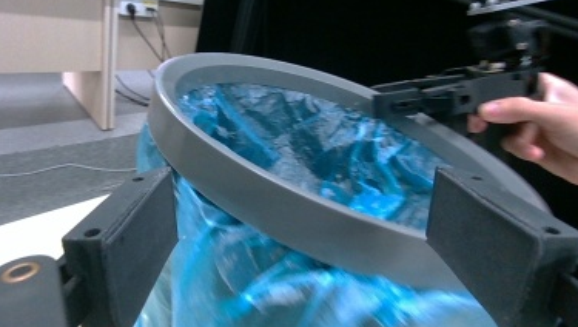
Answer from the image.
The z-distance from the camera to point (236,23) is 1.431 m.
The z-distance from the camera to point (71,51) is 1.383 m.
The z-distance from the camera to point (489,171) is 0.265 m.
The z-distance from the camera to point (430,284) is 0.131 m.
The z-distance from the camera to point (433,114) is 0.311 m.
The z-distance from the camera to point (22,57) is 1.264 m.
